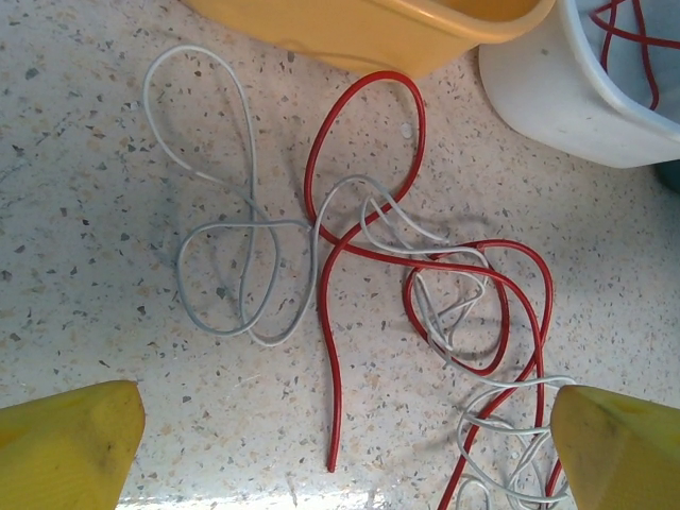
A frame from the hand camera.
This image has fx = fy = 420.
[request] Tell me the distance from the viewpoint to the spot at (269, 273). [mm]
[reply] It's roughly 165 mm from the lens.
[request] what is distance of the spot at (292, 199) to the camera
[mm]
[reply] Its depth is about 172 mm.
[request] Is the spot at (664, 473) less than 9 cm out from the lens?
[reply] Yes
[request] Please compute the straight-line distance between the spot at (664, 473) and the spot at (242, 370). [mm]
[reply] My estimate is 129 mm.
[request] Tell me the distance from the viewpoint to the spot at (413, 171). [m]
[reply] I'd say 0.198 m.
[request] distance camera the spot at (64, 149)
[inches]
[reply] 5.5 in or so.
